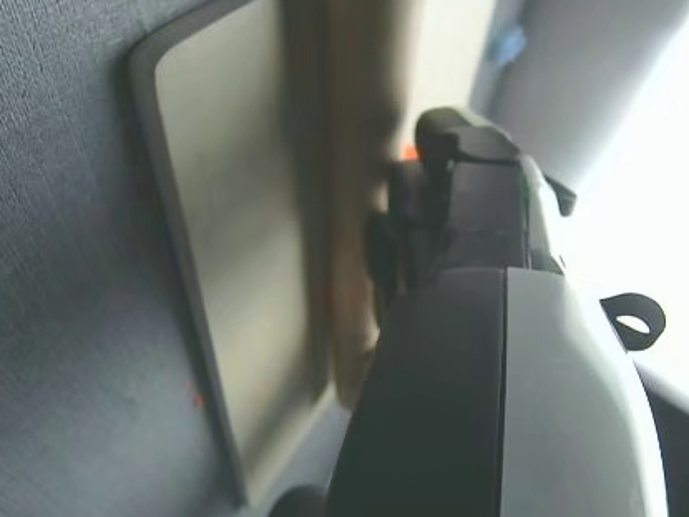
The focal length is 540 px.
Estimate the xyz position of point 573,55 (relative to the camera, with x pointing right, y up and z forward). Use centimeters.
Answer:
(15.5, 13.6, 37.5)

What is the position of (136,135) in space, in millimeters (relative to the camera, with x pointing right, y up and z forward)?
(-47, 28, 137)

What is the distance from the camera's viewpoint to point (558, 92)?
15.50 inches

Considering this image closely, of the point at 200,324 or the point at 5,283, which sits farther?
the point at 200,324

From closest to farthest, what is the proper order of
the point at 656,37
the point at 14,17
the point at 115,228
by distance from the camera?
the point at 14,17
the point at 115,228
the point at 656,37

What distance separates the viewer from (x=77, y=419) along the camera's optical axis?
0.532 ft

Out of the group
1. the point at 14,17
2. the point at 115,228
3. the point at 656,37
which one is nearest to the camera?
the point at 14,17

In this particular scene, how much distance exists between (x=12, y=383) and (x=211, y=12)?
0.325 ft

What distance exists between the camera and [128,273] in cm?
15.4

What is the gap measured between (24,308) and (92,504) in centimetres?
9.4

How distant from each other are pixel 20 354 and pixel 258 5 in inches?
3.99

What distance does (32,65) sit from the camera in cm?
10.9

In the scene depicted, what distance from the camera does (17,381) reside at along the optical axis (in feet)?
0.453

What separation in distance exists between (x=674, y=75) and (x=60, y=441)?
39.3 cm

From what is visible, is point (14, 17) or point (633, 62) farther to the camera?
point (633, 62)

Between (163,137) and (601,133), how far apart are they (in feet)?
1.154

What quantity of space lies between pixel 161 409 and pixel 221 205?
82 millimetres

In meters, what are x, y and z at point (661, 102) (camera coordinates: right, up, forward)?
(0.214, 0.106, 0.365)

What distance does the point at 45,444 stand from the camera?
15.6 centimetres

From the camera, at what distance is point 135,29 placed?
12.4 cm

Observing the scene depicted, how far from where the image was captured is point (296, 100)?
0.578 feet

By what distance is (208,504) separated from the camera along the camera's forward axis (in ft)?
0.896
